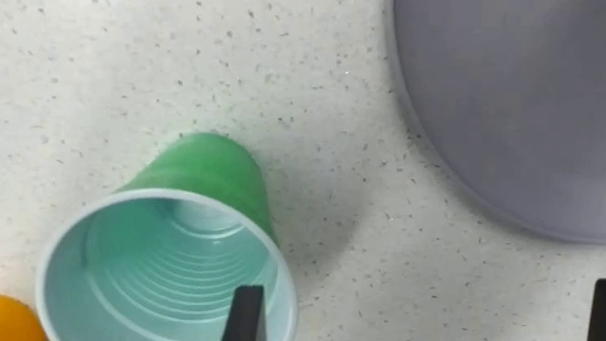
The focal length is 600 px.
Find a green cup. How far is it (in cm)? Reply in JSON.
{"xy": [152, 255], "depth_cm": 29.1}
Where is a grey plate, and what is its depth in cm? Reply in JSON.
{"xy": [554, 38], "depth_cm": 29.1}
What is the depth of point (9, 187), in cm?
31.8
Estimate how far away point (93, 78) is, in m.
0.295
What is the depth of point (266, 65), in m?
0.296
